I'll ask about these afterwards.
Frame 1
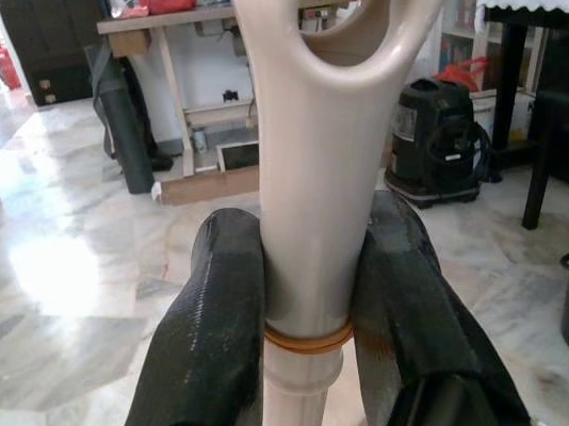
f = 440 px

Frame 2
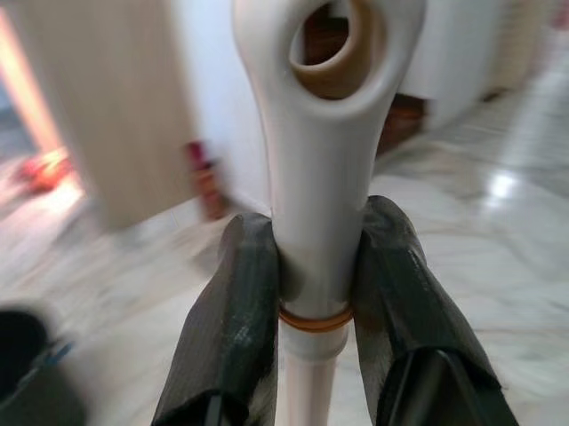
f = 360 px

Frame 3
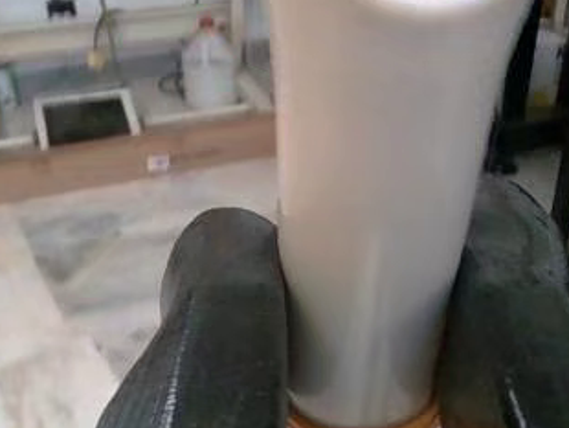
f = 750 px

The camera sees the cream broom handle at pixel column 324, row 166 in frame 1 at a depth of 68 mm.
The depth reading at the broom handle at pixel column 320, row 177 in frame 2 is 66 mm.
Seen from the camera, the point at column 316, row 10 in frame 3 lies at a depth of 61 mm.
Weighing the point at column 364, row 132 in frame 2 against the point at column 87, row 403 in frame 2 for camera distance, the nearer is the point at column 364, row 132 in frame 2.
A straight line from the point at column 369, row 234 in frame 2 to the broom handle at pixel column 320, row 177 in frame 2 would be 20 mm long.
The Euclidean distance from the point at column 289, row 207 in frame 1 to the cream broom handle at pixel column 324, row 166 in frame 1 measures 10 mm.
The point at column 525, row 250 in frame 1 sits 1299 mm from the camera.
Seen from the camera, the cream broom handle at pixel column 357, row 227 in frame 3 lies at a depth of 73 mm.
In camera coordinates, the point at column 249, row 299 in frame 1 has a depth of 67 mm.
